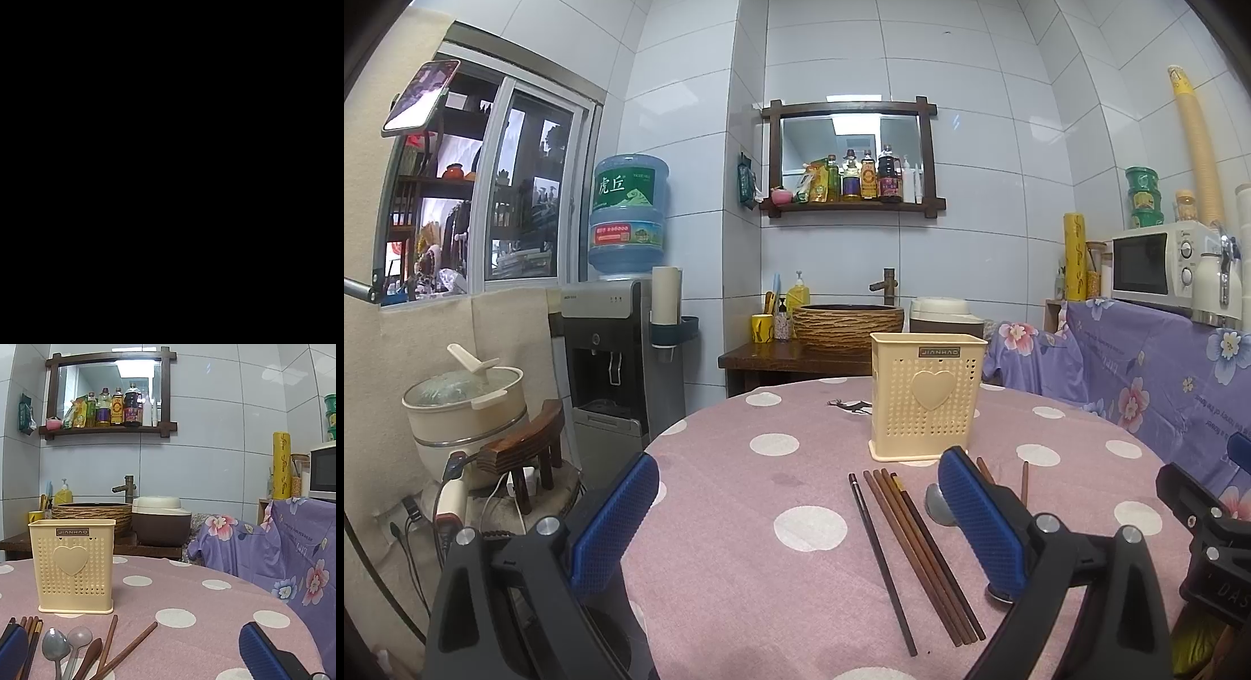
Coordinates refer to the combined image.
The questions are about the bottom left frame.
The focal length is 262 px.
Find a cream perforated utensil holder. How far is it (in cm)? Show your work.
Location: (73, 567)
Edges: (34, 566), (112, 566)
Size in pixels = 112 - 34 = 78 px
True size ~ 13.3 cm
Depth = focal length * true size / size in pixels = 262 * 13.3 / 78 = 44.7 cm
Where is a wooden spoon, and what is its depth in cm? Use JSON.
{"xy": [90, 654], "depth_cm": 31.0}
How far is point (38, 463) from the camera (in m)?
1.426
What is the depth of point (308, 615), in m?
0.703
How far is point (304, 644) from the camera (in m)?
0.321
